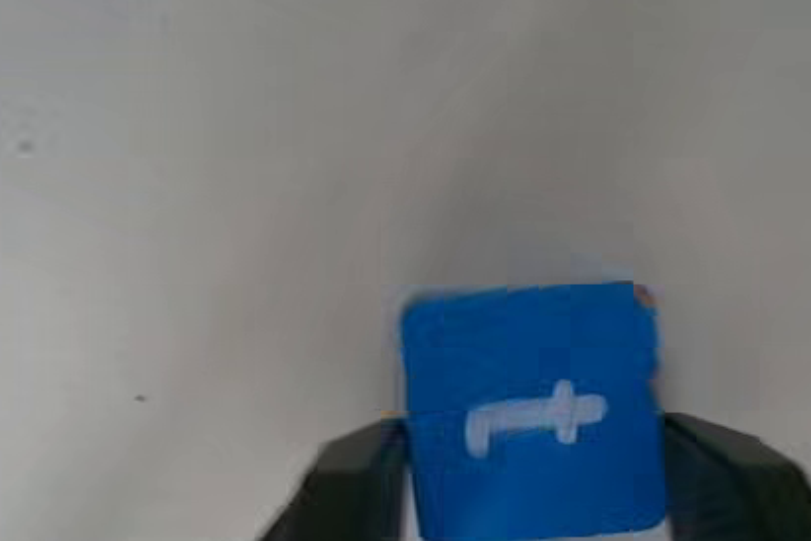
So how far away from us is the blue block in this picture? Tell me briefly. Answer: The blue block sits about 0.095 meters away.
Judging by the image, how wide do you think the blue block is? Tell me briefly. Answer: Probably around 0.030 meters.
